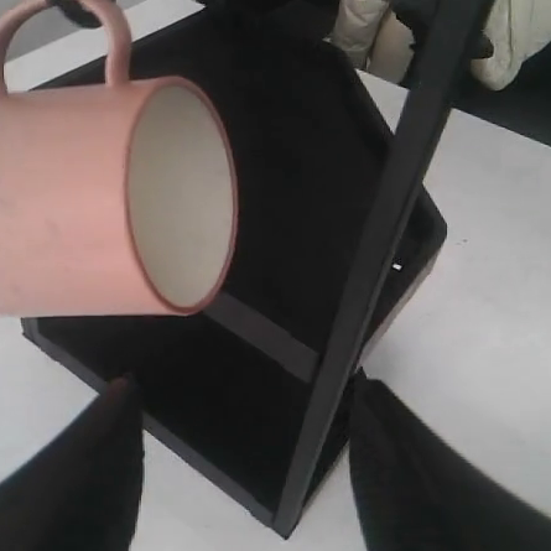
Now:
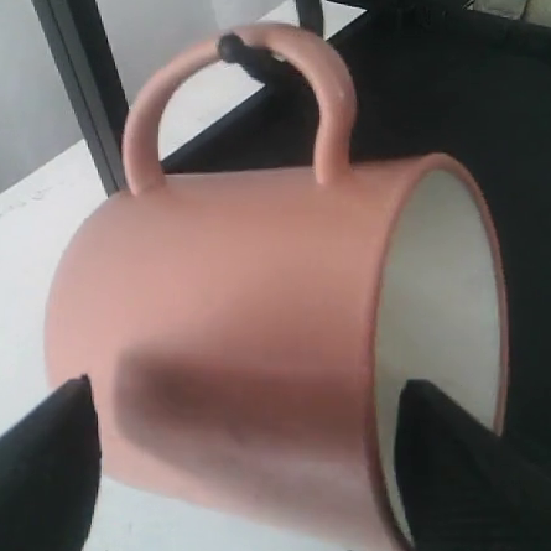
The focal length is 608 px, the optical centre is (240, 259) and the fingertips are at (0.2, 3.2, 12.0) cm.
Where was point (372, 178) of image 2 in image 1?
[138, 84]
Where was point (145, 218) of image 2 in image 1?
out of view
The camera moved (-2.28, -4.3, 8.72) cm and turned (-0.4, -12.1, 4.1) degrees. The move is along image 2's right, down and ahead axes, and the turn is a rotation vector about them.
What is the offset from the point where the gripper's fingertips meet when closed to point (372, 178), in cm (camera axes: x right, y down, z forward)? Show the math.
Same point in image 1: (138, 84)
Lens distortion: small
With the camera's turn undone = (138, 84) rotated by (0.4, 12.1, -4.1) degrees = (255, 85)
Parallax in x = 255 - 372 = -117 px
Pixels from centre = 255 - 240 = 15 px
Depth = (focal length · move right - pixels from centre · move ahead) / parallax = (608 · (-2.28) - 15 · 8.72) / (-117) = (-1386.24 - 130.8) / (-117) = -1517.04 / (-117) = 13.0 cm
Right of the camera = (x - centre x) · depth / focal length = (372 - 240) · 13.0 / 608 = 2.8 cm
Down from the camera = (y - centre y) · depth / focal length = (178 - 259) · 13.0 / 608 = -1.7 cm
From the fingertips = (right, down, depth) - fingertips = (2.8, -1.7, 13.0) - (0.2, 3.2, 12.0) = (2.6, -4.9, 1.0) cm
Between the fingers? no
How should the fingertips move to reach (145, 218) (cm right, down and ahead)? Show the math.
Same point in image 1: out of view, so can't triangulate
Depth by eye ≈ 14.4 cm
Right of the camera = (x - centre x) · depth / focal length = (145 - 240) · 14.4 / 608 = -2.2 cm
Down from the camera = (y - centre y) · depth / focal length = (218 - 259) · 14.4 / 608 = -1.0 cm
From the fingertips = (right, down, depth) - fingertips = (-2.2, -1.0, 14.4) - (0.2, 3.2, 12.0) = (-2.4, -4.2, 2.4) cm
Between the fingers? no
